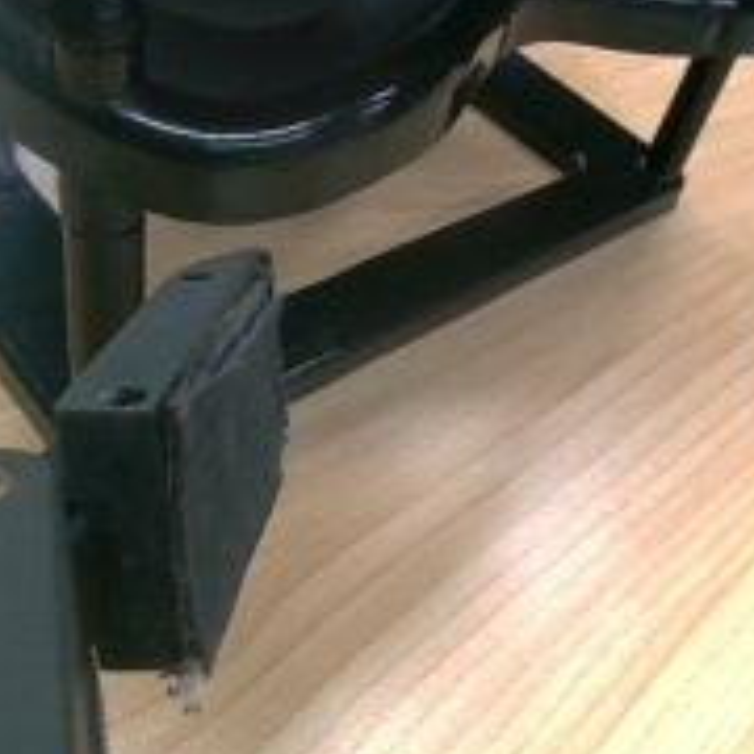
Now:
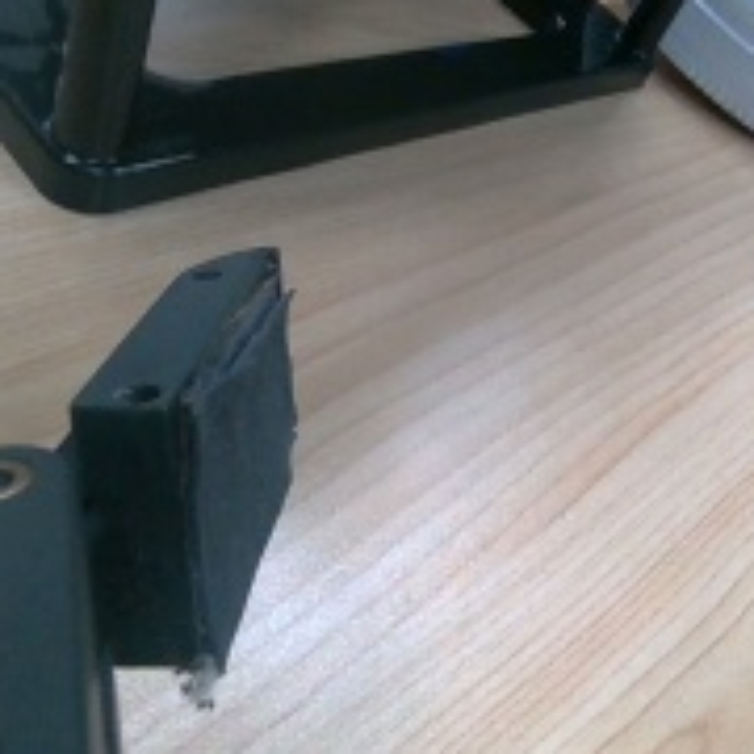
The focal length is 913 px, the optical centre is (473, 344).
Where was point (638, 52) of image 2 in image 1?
[664, 178]
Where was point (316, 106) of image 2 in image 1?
[330, 324]
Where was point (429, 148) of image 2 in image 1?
[451, 335]
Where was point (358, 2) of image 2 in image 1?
[375, 182]
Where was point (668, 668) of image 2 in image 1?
out of view
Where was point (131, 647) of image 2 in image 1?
on the gripper
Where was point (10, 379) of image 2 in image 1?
hidden
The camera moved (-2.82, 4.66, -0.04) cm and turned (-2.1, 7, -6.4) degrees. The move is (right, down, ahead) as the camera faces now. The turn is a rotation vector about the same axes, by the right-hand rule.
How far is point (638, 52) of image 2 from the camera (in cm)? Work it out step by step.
Match in image 1: (664, 178)
Lens distortion: small
Without the rotation = (664, 178) rotated by (2.1, -7, 6.4) degrees = (570, 163)
Shift in y = 163 − 52 = 111 px
Pixels from centre = 163 − 344 = -181 px
Depth = (focal length × move down − pixels from centre × move ahead) / shift = (913 × 4.66 − (-181) × (-0.04)) / 111 = (4254.58 − 7.24) / 111 = 4247.34 / 111 = 38.3 cm
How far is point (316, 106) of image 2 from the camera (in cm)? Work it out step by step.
Match in image 1: (330, 324)
Lens distortion: small
Without the rotation = (330, 324) rotated by (2.1, -7, 6.4) degrees = (218, 267)
Shift in y = 267 − 106 = 161 px
Pixels from centre = 267 − 344 = -77 px
Depth = (focal length × move down − pixels from centre × move ahead) / shift = (913 × 4.66 − (-77) × (-0.04)) / 161 = (4254.58 − 3.08) / 161 = 4251.5 / 161 = 26.4 cm
